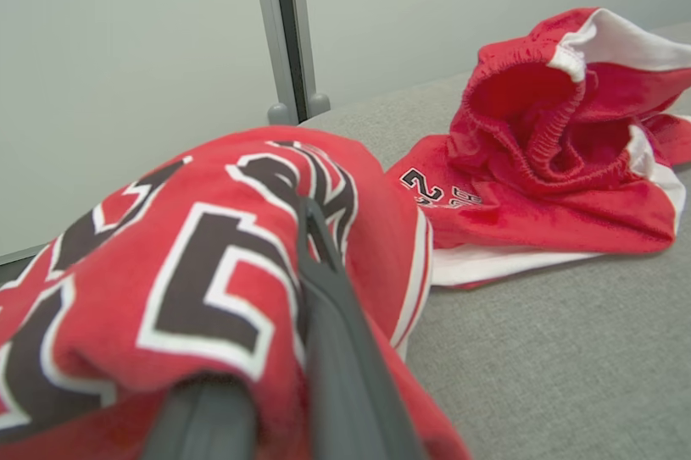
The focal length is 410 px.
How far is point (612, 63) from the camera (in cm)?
23.5
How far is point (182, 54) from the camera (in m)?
0.67
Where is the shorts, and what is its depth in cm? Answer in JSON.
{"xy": [554, 165], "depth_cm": 26.1}
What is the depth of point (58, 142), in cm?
70.2
